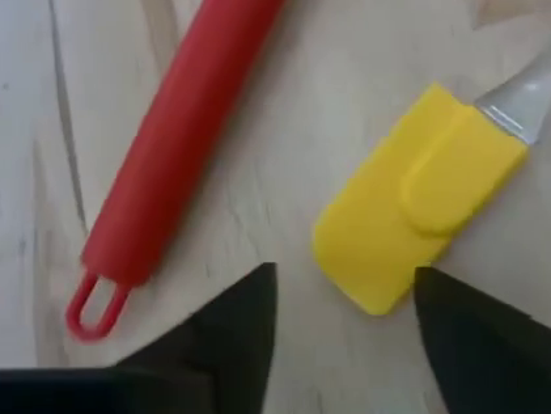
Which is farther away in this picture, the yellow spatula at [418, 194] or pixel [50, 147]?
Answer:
pixel [50, 147]
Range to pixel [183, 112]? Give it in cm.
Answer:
12 cm
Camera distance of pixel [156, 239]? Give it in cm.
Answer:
13 cm
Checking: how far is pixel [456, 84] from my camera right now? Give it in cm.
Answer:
12 cm
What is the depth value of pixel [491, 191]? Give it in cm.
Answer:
11 cm
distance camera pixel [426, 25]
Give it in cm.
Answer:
13 cm
